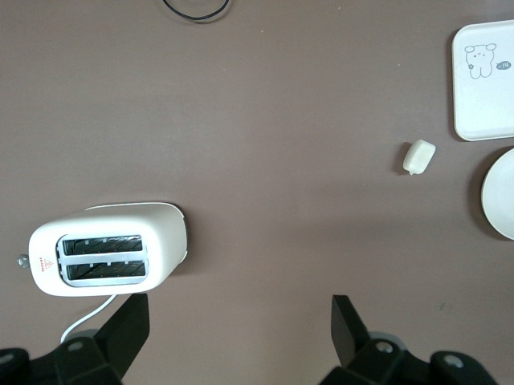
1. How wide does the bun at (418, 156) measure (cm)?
4.3 centimeters
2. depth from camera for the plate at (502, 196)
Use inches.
24.8 inches
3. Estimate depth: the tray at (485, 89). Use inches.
24.1 inches
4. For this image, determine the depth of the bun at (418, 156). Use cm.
59.1 centimeters
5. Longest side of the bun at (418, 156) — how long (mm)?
67 millimeters
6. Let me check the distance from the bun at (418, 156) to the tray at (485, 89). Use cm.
20.1 centimeters
